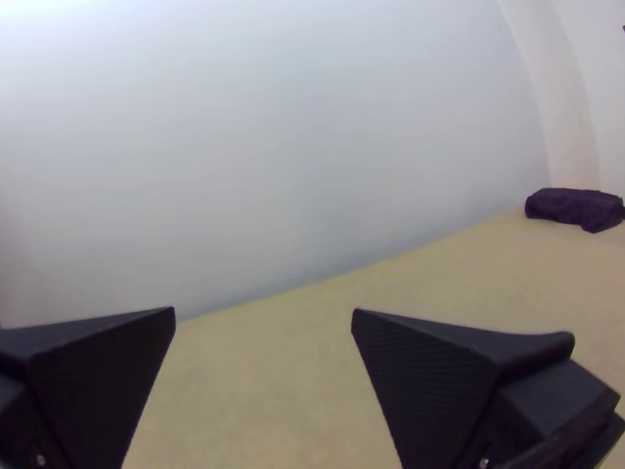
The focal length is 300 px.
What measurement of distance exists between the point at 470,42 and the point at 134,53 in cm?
93.1

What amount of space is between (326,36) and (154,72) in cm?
37.5

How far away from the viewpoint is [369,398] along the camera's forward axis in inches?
10.30

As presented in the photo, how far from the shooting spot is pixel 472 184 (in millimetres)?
747

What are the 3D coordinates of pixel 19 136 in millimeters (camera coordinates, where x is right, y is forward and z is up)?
(-601, 375, 218)

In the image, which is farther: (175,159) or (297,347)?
(175,159)

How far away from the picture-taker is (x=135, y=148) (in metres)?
0.47

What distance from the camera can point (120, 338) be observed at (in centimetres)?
6.3

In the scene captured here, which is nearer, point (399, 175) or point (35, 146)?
point (35, 146)

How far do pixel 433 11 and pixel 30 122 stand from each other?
106.6 cm

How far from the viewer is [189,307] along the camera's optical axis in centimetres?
55.0

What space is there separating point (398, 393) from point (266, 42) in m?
0.63

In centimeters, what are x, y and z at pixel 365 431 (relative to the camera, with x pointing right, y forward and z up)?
(5.4, 22.0, -17.1)

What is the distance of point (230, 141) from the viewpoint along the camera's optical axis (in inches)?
20.95

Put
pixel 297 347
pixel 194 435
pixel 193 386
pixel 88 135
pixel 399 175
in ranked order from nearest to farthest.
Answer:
pixel 194 435
pixel 193 386
pixel 297 347
pixel 88 135
pixel 399 175

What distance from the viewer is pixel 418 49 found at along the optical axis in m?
0.64

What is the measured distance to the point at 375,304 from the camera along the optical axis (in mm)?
450
